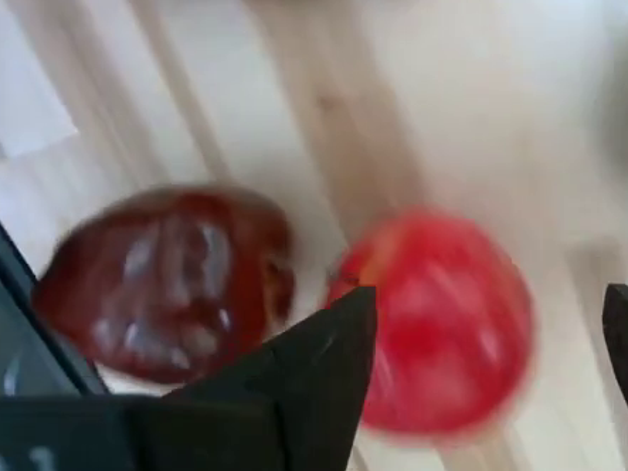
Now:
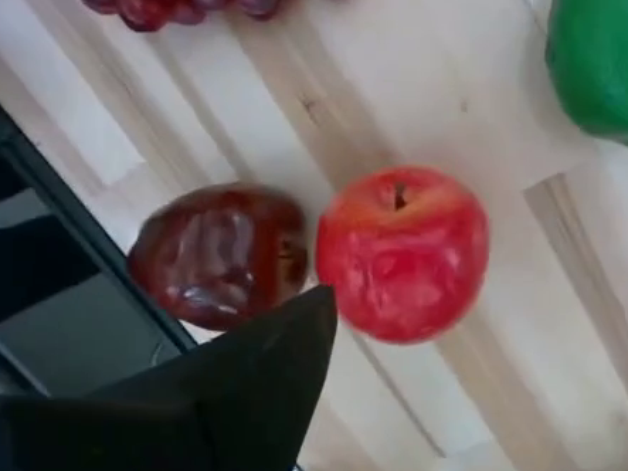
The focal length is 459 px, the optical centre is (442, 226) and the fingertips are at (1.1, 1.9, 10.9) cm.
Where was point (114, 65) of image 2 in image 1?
out of view
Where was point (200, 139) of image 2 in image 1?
[165, 118]
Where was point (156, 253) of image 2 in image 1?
[88, 270]
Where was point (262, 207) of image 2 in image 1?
[245, 222]
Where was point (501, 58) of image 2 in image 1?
[573, 96]
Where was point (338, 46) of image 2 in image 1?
[382, 40]
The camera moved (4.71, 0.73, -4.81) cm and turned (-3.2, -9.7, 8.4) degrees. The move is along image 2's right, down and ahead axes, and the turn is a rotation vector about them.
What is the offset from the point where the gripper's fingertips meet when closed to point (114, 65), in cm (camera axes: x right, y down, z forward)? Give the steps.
Match in image 1: out of view, so can't triangulate
Estimated depth ≈ 24.6 cm
Right of the camera ≈ -17.9 cm
Down from the camera ≈ -8.7 cm
Offset = (right, down, depth) - fingertips = (-17.9, -8.7, 24.6) - (1.1, 1.9, 10.9) = (-19.0, -10.6, 13.7) cm
Is that point where the fingertips would close? no
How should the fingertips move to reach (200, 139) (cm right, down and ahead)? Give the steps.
Match in image 1: (165, 118)
Lens distortion: small
Corrected for the turn = (165, 118) rotated by (3.2, 9.7, -8.4) degrees = (246, 134)
Shift in x = 246 - 200 = 46 px
Pixels from centre = 246 - 442 = -196 px
Depth = (focal length · move right - pixels from centre · move ahead) / shift = (459 · 4.71 - (-196) · (-4.81)) / 46 = (2161.89 - 942.76) / 46 = 1219.13 / 46 = 26.5 cm
Right of the camera = (x - centre x) · depth / focal length = (200 - 442) · 26.5 / 459 = -14.0 cm
Down from the camera = (y - centre y) · depth / focal length = (139 - 226) · 26.5 / 459 = -5.0 cm
Offset = (right, down, depth) - fingertips = (-14.0, -5.0, 26.5) - (1.1, 1.9, 10.9) = (-15.1, -6.9, 15.6) cm
Is that point where the fingertips would close? no
